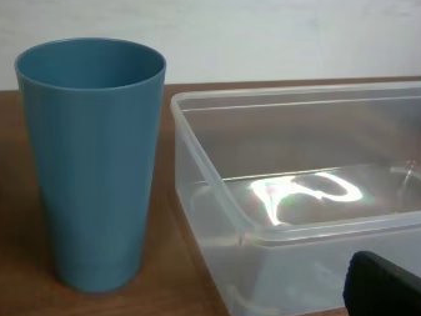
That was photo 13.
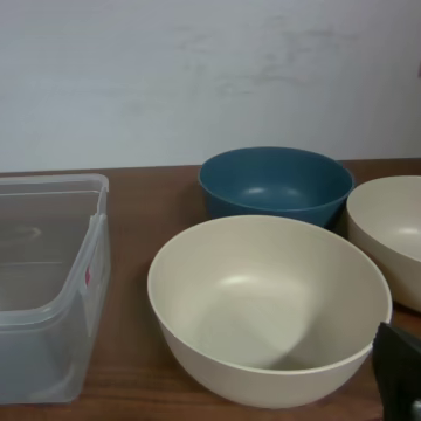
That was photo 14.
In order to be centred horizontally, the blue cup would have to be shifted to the left.
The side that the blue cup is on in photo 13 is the left.
